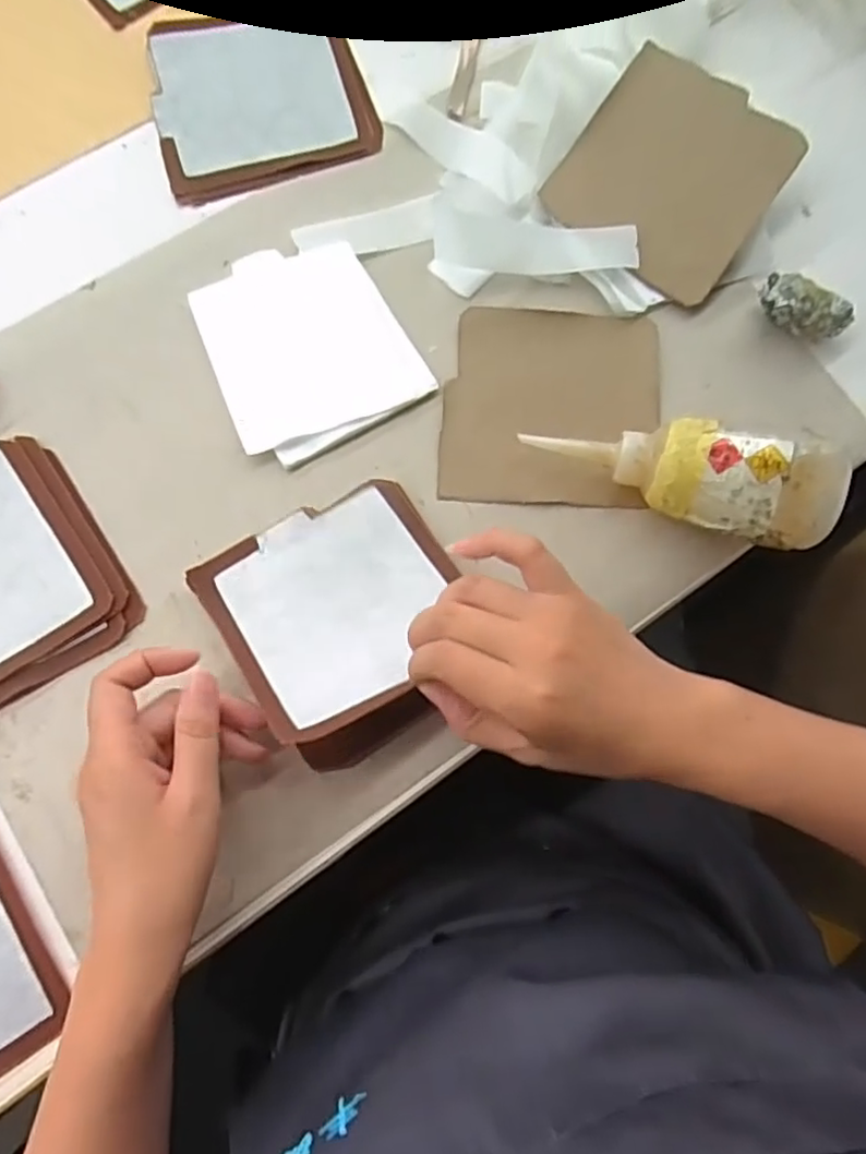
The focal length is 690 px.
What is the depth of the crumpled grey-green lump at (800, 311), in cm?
43.4
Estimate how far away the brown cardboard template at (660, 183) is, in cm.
44.8
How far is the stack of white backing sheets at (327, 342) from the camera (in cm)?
42.3
